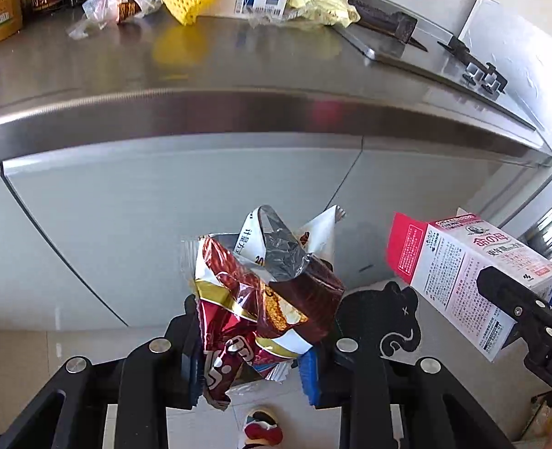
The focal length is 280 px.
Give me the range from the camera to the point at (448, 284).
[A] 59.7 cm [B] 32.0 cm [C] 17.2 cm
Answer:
C
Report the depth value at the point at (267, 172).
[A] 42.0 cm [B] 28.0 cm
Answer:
B
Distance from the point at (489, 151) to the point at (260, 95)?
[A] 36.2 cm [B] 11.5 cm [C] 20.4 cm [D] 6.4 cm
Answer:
A
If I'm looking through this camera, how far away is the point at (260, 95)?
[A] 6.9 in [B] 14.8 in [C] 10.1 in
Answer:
A
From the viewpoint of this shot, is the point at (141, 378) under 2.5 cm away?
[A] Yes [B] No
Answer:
B
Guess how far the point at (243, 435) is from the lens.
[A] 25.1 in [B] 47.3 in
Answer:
A
